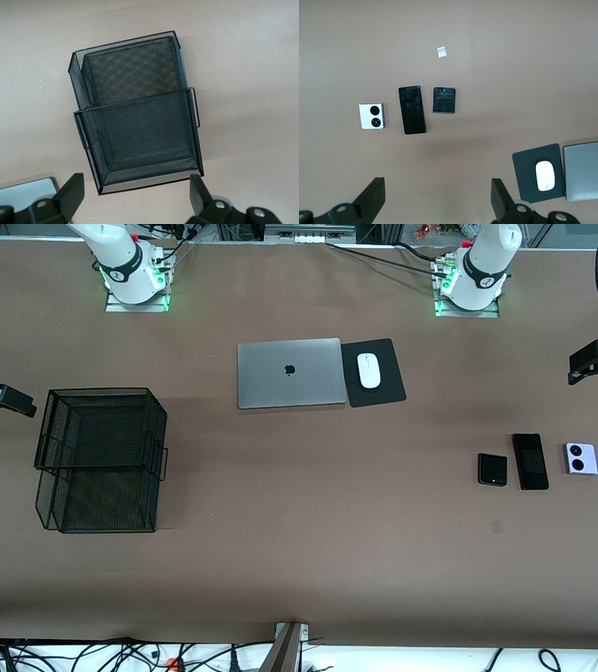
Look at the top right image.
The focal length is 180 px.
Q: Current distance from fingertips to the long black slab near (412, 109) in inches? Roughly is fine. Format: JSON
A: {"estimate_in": 18}
